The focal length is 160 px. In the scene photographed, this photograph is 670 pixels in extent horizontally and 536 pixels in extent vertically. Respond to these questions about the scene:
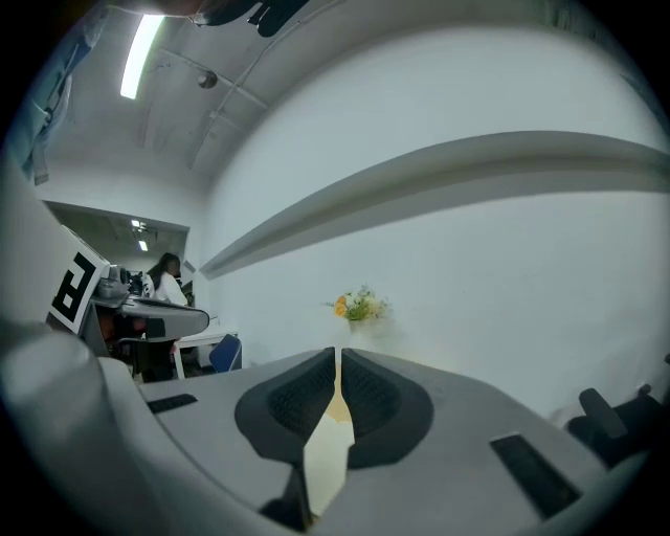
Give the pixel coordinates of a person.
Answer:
[168,280]

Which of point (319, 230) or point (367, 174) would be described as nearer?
point (367, 174)

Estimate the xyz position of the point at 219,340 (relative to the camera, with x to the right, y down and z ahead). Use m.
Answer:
(-1.046, 0.640, 1.124)

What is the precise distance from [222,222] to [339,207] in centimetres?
129.2

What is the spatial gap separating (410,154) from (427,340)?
0.662 meters

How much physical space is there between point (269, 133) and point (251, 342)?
1787 millimetres

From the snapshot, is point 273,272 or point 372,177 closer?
point 372,177

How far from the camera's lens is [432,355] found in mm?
486

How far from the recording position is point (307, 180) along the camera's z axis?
68.8 centimetres

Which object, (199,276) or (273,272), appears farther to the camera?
(199,276)

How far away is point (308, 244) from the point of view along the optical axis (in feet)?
2.855

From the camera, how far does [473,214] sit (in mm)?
456

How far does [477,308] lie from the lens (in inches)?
16.76

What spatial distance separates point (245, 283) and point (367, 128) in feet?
4.487

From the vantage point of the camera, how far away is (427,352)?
498 millimetres

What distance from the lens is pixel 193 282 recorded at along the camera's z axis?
1.812 m

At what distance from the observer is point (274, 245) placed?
41.14 inches

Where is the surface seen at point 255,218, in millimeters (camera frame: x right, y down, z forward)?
(-527, -320, 919)
